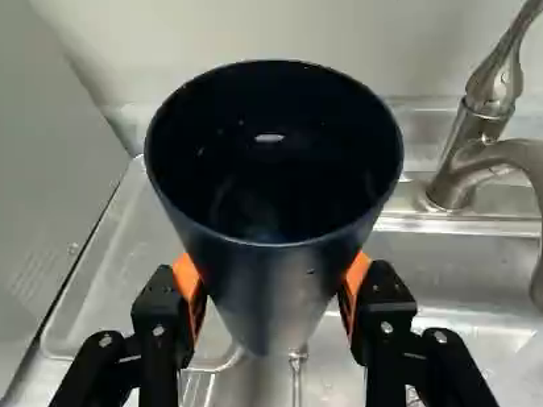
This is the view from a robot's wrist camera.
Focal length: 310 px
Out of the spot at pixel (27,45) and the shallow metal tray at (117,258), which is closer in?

The spot at pixel (27,45)

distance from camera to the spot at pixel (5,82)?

30.7 centimeters

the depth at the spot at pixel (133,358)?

11.8 centimeters

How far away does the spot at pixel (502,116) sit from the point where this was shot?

30.2 centimeters

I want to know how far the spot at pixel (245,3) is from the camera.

36.4 centimeters

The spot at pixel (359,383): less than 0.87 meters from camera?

Yep

